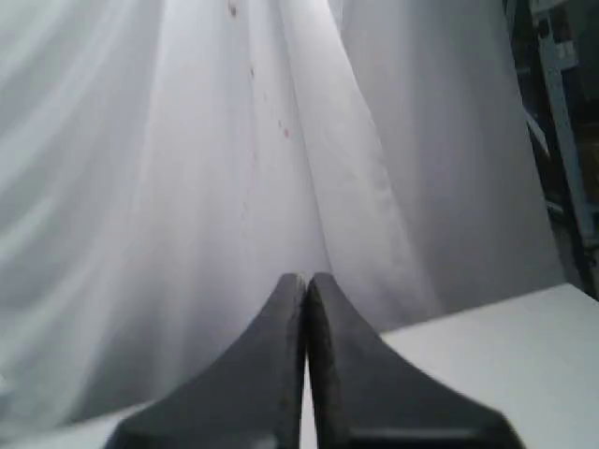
How far is the surface at x=409, y=181 from me, looking through this camera? Answer in centimeters. A rough figure will do. Answer in JSON.
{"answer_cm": 86}

Checking: how far is the surface at x=416, y=23 from my camera right now? Answer in centimeters. A rough figure will do. Answer in JSON.
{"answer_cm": 83}

Guess how far the surface at x=386, y=248 is from the lens. Answer in centimeters. A rough figure will do. Answer in JSON.
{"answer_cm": 84}

Say which is more distant from the camera: the surface at x=579, y=297 or the surface at x=154, y=55. Answer in JSON.
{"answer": "surface at x=154, y=55"}

What is the depth value of the surface at x=135, y=138? Answer in centimeters. A rough figure will do. Answer in JSON.
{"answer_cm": 87}

How far off is the surface at x=491, y=282 from whoever took this picture? Answer in centimeters. A rough figure will do. Answer in JSON.
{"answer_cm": 87}

